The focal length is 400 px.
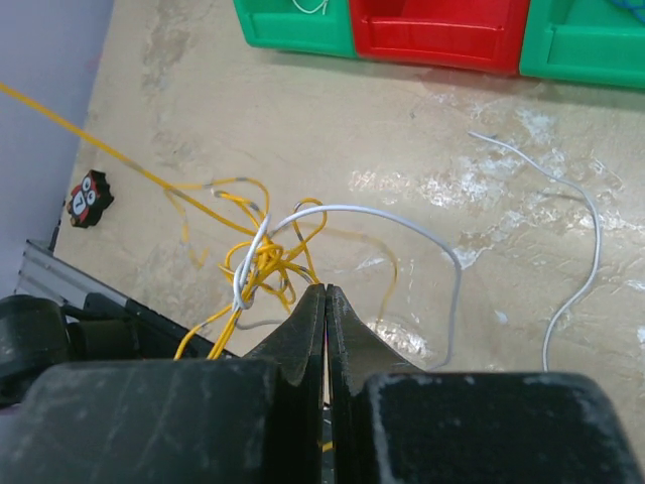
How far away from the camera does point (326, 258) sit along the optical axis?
332 millimetres

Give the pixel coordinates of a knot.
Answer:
[264,267]

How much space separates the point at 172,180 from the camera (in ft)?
1.451

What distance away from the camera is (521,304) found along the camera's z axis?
10.04 inches

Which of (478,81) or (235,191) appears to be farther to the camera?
(235,191)

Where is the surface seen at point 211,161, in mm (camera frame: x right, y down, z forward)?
(-125, -90, 414)

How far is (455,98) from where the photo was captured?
29.1 cm

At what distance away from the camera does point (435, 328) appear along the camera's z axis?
28.1 centimetres

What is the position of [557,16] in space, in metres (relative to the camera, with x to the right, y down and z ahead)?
(0.132, -0.134, 0.227)

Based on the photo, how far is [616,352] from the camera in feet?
0.746

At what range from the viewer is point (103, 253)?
49.6cm

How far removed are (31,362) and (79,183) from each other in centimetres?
31.9

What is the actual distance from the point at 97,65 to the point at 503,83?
1.977 feet

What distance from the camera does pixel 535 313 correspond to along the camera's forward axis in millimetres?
250

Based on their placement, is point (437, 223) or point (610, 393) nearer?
point (610, 393)

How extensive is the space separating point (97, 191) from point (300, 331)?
0.489 metres

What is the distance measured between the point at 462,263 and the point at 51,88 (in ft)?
2.024

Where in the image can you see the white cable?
(373, 212)
